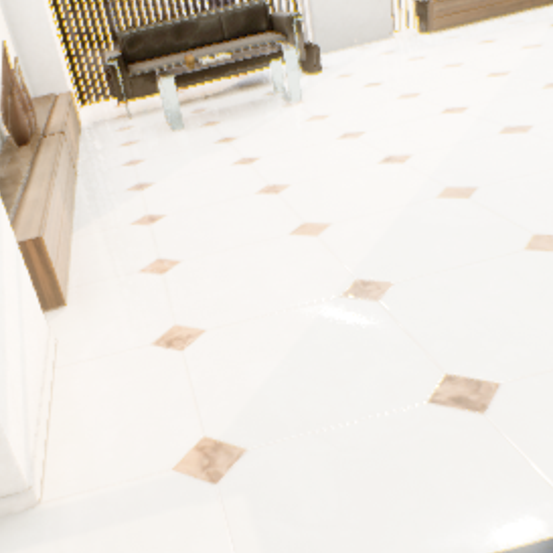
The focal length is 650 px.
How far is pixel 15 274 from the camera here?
220 centimetres

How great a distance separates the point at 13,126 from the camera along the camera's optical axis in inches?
174

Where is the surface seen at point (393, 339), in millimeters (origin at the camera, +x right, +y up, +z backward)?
(381, -221, -2213)

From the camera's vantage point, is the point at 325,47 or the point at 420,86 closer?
the point at 420,86

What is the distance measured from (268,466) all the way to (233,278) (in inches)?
49.5

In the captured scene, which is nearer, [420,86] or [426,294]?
[426,294]

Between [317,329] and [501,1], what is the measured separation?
7.23m

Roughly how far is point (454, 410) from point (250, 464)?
1.93 ft

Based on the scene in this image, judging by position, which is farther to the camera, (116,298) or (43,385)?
(116,298)

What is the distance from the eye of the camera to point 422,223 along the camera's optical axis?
3.08 m

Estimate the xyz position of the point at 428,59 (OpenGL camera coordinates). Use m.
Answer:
(1.43, 2.07, -6.81)

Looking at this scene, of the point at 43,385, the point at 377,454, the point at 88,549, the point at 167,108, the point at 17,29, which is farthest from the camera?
the point at 17,29

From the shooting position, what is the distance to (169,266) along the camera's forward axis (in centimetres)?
309

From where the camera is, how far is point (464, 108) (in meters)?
4.84

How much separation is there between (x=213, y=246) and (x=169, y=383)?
1201mm

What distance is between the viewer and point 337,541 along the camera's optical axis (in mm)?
1451

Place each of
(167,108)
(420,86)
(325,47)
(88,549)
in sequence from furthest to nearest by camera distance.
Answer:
(325,47) > (167,108) > (420,86) > (88,549)

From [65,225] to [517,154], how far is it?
8.13 feet

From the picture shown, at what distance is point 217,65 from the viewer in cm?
580

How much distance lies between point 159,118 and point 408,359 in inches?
202

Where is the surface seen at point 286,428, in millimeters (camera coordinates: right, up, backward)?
(23, -446, -1852)

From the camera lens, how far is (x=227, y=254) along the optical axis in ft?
10.2

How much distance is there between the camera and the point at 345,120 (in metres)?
5.14
